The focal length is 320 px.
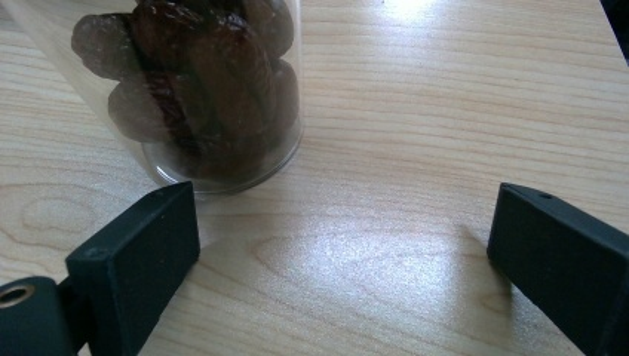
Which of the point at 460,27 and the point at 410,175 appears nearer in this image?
the point at 410,175

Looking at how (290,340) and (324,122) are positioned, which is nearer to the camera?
(290,340)

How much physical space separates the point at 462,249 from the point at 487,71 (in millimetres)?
111

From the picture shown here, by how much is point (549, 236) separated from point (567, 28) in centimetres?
19.5

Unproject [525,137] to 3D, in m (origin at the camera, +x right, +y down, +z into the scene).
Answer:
(0.106, -0.021, 0.160)

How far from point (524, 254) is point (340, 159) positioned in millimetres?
88

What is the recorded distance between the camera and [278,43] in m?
0.105

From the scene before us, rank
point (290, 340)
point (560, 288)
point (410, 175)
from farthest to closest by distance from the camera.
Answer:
point (410, 175), point (290, 340), point (560, 288)

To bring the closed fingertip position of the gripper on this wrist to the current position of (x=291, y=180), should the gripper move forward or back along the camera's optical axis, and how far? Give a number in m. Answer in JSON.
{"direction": "forward", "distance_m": 0.039}

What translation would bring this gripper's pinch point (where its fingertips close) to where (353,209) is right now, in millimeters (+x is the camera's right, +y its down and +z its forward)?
(9, 7, 30)

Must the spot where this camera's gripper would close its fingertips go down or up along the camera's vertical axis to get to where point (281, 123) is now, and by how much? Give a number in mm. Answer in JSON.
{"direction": "up", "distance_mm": 29}

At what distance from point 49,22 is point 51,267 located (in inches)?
4.02

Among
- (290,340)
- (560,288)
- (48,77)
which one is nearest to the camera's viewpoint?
(560,288)

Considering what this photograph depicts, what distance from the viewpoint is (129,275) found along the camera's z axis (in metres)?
0.065

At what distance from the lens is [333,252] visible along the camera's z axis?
133mm

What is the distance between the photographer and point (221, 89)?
102 millimetres

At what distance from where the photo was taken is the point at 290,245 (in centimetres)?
13.5

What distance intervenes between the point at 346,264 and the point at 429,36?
15.5cm

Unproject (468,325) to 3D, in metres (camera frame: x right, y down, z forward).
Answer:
(0.056, 0.054, 0.118)

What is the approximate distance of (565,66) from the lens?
18.6cm

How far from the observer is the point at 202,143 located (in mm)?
117

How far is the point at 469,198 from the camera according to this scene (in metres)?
0.144

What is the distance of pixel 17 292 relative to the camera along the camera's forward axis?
0.186ft

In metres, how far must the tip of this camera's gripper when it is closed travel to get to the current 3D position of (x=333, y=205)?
0.032

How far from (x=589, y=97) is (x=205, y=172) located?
201 millimetres

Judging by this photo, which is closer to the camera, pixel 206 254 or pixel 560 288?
pixel 560 288

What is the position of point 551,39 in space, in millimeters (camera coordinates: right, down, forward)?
(146, -86, 198)
